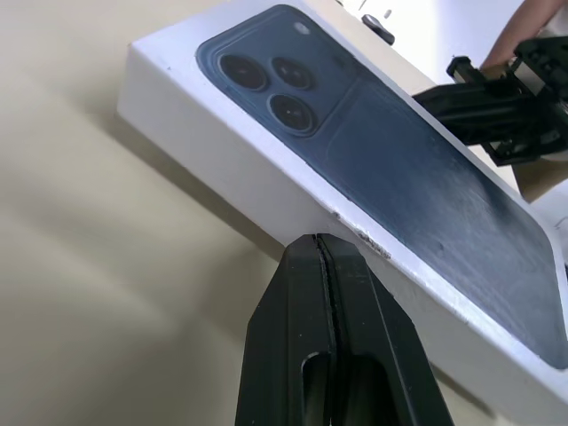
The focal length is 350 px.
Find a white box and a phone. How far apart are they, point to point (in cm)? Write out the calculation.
White box: at (178, 106), depth ≈ 9.5 cm
Phone: at (277, 64), depth ≈ 12.2 cm
Offset in the image plane ≈ 3.5 cm
Depth offset = 12.2 - 9.5 = 2.7 cm
Total distance = √(offset in the image plane² + depth offset²) = √(3.5² + 2.7²) = 4.4 cm
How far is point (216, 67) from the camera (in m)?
0.103
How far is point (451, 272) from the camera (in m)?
0.106
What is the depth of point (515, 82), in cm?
17.7
